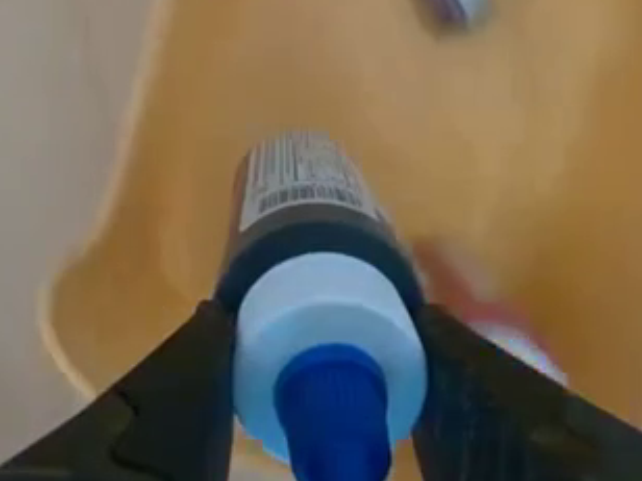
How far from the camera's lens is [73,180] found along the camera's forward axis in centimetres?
22.6

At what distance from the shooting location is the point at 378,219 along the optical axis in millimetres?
117

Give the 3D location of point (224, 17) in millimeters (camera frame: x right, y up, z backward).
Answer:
(-32, 73, -216)

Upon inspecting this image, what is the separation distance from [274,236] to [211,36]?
0.436 feet

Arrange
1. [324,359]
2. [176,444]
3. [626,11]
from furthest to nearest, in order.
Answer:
[626,11] > [324,359] > [176,444]

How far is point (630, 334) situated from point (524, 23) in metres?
0.102

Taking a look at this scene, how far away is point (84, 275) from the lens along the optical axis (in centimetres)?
16.9

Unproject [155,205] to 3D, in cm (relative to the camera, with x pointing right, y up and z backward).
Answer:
(-5.5, 1.2, -21.9)

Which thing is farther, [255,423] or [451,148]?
[451,148]

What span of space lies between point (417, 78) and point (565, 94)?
4.6 cm

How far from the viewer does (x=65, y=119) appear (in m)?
0.223

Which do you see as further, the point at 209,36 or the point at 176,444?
the point at 209,36

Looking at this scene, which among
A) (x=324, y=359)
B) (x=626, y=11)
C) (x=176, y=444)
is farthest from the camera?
(x=626, y=11)

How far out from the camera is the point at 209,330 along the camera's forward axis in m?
0.086

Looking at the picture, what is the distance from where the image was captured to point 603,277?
7.33 inches

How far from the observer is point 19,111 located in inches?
8.74

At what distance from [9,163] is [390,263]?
0.172 metres

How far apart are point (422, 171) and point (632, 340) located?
0.083 metres

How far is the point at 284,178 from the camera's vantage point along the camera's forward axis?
0.131m

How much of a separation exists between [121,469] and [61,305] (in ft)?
0.385

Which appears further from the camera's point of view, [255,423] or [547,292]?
[547,292]

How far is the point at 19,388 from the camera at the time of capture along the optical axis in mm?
237

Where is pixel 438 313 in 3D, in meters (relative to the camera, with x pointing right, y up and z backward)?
(0.016, -0.010, -0.097)
